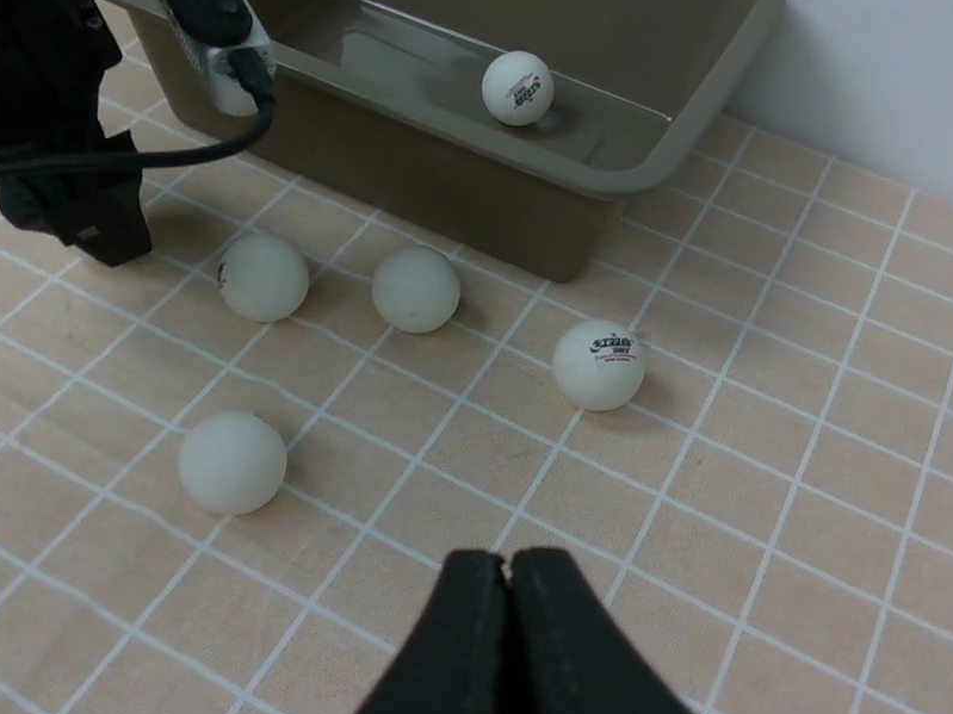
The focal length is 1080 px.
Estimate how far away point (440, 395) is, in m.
0.477
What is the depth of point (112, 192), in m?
0.434
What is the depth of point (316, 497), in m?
0.433
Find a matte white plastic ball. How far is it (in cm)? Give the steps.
Location: (230, 449)
Endpoints: (178, 463), (285, 463)
Span in pixels = 285 - 178 = 107 px
Real span ≈ 3.9 cm
Distance = focal length · real span / span in pixels = 1080 · 3.9 / 107 = 39.4 cm
